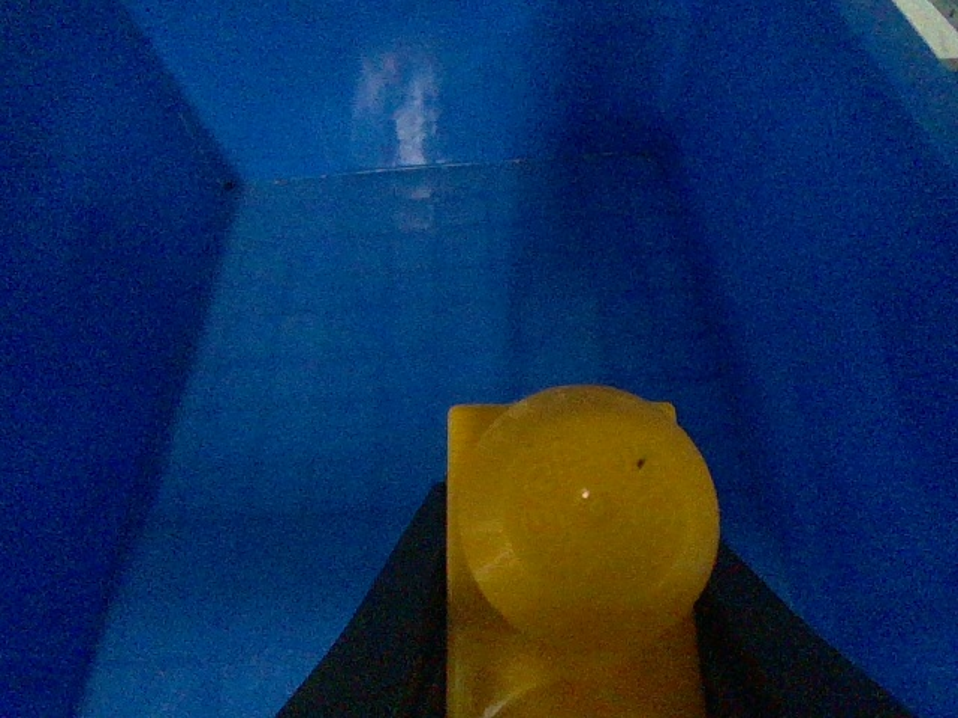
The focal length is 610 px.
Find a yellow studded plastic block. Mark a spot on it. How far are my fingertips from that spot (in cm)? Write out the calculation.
Where the fingertips would meet: pixel (540, 511), depth ≈ 10.0 cm
Yellow studded plastic block: pixel (584, 507), depth ≈ 6.2 cm
Ahead = object depth - fingertip depth = 6.2 - 10.0 = -3.8 cm
Right of the fingertips ≈ 0.1 cm
Down from the fingertips ≈ -0.9 cm
Straight-line distance = √(ahead² + right² + down²) = √((-3.8)² + 0.1² + (-0.9)²) = 3.9 cm
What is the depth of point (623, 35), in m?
0.345
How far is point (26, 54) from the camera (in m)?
0.265
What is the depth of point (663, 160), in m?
0.399
